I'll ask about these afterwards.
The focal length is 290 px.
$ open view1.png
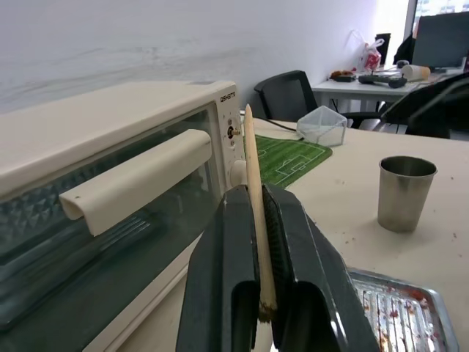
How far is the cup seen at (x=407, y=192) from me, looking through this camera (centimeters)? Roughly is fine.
33 cm
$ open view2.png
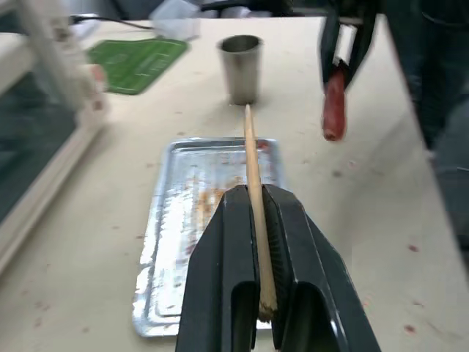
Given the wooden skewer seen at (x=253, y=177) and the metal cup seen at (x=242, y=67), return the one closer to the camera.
the wooden skewer
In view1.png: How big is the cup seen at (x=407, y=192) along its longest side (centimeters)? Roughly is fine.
10 cm
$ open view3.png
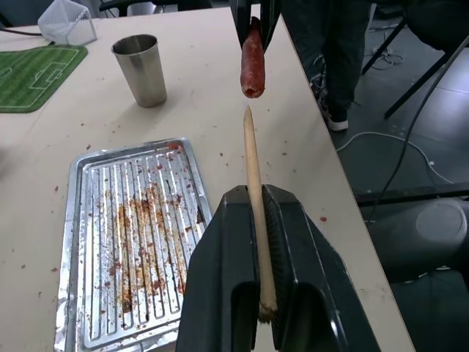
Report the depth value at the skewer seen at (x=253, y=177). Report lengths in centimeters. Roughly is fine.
10 cm
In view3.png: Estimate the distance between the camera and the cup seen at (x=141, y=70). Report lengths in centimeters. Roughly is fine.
38 cm
